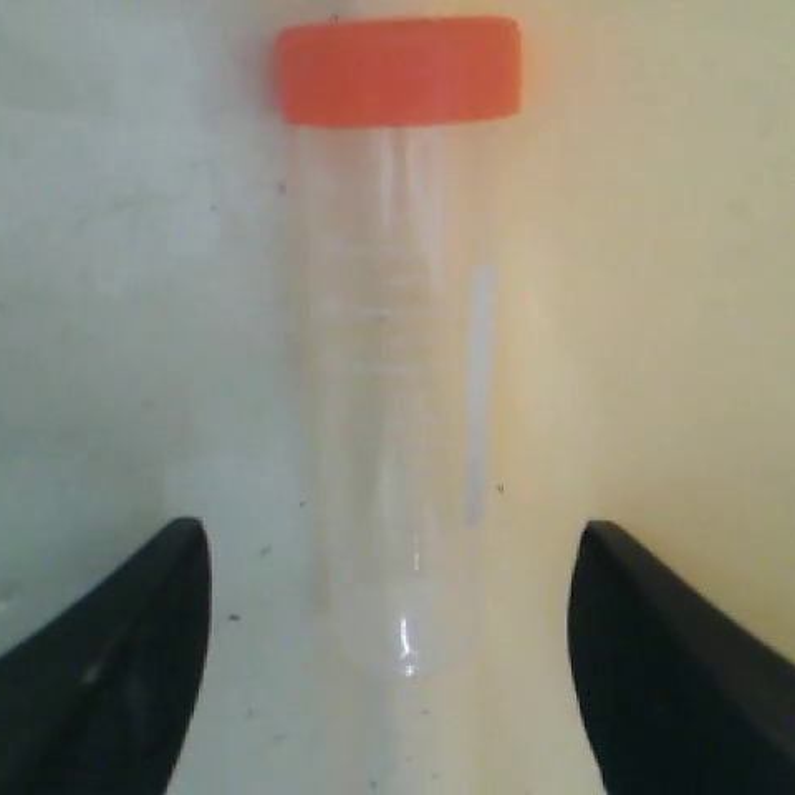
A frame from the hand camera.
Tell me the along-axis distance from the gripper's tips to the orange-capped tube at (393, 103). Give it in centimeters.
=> 0.7 cm
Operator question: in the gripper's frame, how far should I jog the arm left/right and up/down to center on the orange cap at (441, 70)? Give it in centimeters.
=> 0.6 cm right, then 7.0 cm up
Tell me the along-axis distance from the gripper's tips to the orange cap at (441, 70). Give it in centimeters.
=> 0.9 cm
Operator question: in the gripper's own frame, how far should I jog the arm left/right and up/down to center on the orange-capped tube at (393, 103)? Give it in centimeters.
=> 0.1 cm left, then 6.7 cm up
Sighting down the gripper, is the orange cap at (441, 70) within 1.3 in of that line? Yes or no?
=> no
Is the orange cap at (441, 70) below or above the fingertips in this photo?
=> above
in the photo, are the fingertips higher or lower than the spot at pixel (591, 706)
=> higher
